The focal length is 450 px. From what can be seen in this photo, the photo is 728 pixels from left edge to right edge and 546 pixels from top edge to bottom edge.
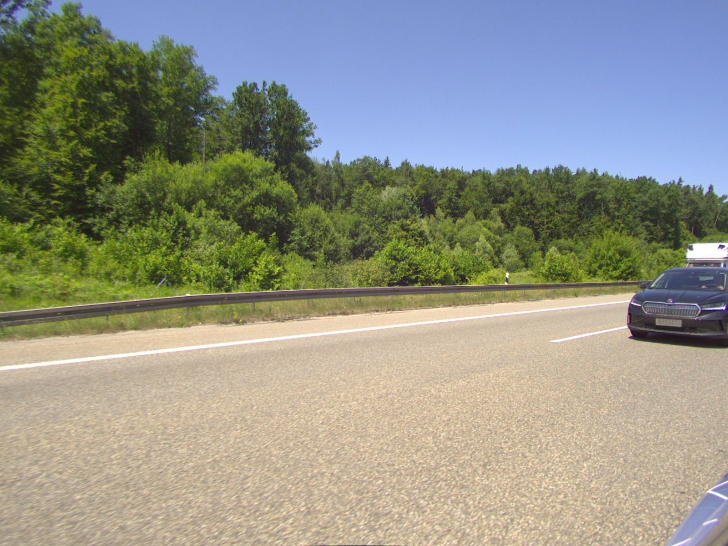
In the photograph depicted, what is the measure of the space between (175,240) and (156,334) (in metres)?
20.9

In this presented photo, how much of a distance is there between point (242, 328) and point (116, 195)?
105 feet

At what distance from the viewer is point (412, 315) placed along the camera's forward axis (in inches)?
571

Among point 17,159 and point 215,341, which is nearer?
point 215,341

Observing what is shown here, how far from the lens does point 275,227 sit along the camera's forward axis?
141 ft

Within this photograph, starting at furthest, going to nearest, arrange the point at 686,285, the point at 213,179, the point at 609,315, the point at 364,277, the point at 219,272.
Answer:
1. the point at 213,179
2. the point at 364,277
3. the point at 219,272
4. the point at 609,315
5. the point at 686,285

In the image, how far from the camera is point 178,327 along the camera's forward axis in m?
11.3

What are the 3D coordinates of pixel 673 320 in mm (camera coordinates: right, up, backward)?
(6383, -948, -9414)

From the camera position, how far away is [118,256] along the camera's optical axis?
25.5 metres

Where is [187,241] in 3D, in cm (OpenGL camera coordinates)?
(-1178, 204, -3003)

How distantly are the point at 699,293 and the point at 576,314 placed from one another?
19.2ft

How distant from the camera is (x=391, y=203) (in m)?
58.5

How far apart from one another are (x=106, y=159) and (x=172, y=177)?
7771 millimetres

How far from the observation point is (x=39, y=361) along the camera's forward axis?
711 cm

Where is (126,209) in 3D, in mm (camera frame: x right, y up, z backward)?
(-19721, 5063, -37261)

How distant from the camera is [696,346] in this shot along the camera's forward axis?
29.2 ft

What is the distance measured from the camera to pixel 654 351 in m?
8.42

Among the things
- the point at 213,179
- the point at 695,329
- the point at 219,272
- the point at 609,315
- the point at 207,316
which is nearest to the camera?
the point at 695,329

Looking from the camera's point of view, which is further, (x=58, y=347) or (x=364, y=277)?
(x=364, y=277)

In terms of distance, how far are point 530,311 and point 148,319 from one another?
12.4 meters

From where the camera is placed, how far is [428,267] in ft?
111

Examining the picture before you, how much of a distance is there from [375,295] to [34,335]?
10.9 m
